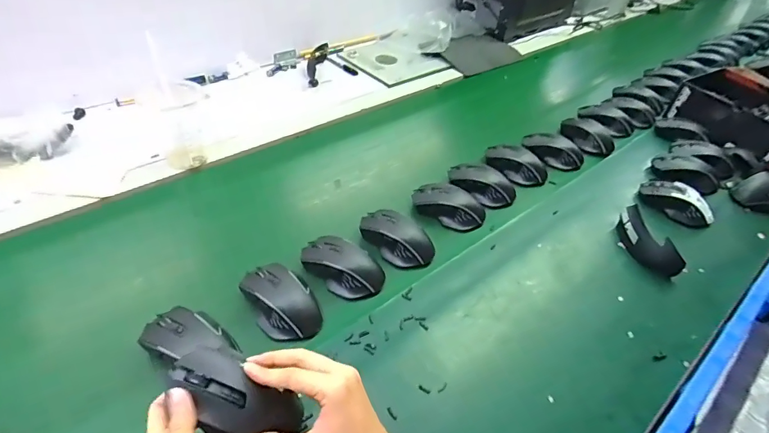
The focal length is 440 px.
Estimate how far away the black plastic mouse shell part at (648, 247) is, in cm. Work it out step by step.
Endpoints: (619, 214), (677, 275)
Actual span ≈ 12.8 cm
Span in the image = sqrt((677 - 619)^2 + (275 - 214)^2) = 84 px
Distance = focal length * actual span / span in the image = 440 * 12.8 / 84 = 67.0 cm
